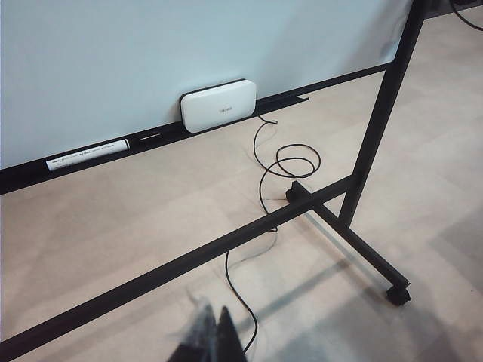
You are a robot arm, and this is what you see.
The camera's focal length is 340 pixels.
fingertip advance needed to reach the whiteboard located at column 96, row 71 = 38.3 cm
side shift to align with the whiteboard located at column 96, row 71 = 18.7 cm to the left
